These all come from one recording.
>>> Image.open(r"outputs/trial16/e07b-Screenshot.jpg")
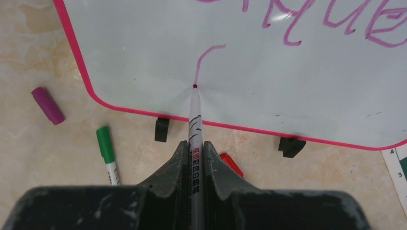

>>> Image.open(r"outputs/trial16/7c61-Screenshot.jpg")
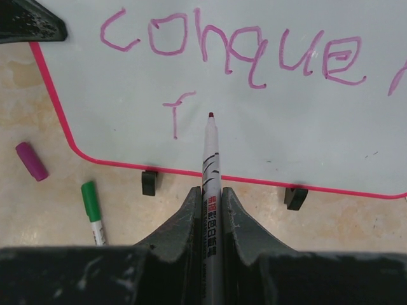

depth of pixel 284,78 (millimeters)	184
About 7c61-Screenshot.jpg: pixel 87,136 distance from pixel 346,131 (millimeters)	219
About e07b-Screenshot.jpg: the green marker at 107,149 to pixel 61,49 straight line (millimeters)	120
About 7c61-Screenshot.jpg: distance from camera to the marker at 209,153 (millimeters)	159
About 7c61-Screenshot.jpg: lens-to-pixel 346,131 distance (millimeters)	213
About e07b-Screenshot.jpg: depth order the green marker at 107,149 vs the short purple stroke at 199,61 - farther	green marker
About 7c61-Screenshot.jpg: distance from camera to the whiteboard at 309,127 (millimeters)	215
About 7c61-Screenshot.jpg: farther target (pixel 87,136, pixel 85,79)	pixel 87,136
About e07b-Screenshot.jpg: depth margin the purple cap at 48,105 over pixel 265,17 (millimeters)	96
